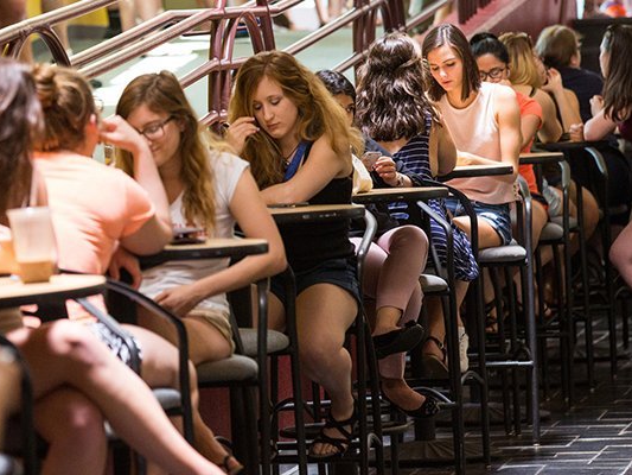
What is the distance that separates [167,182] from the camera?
8.90 m

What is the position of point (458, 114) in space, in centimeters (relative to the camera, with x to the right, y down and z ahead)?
(60, -51, 1375)

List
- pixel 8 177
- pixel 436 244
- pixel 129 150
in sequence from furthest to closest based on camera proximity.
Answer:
pixel 436 244
pixel 129 150
pixel 8 177

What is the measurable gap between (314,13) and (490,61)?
733cm

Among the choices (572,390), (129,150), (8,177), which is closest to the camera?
(8,177)

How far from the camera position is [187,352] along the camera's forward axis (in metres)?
7.00

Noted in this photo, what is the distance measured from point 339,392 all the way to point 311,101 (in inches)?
37.3

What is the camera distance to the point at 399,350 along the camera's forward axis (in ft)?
35.0

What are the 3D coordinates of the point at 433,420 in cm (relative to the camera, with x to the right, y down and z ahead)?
(45, 70, 1254)

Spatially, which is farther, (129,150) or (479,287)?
(479,287)

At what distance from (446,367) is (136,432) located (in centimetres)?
552

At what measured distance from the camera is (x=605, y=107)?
15.3m

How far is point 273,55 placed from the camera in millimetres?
9952

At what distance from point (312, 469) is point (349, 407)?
2.31m

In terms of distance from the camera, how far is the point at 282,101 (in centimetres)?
995

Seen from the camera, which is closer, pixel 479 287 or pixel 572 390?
pixel 479 287

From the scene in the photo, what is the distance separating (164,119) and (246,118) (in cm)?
143

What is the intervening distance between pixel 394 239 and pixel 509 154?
2830 millimetres

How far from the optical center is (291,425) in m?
12.7

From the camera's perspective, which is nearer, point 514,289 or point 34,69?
point 34,69

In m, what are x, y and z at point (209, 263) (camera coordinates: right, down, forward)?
(-0.28, 0.07, 8.72)

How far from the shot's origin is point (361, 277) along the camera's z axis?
973 cm

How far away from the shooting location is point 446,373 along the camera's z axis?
38.9 feet
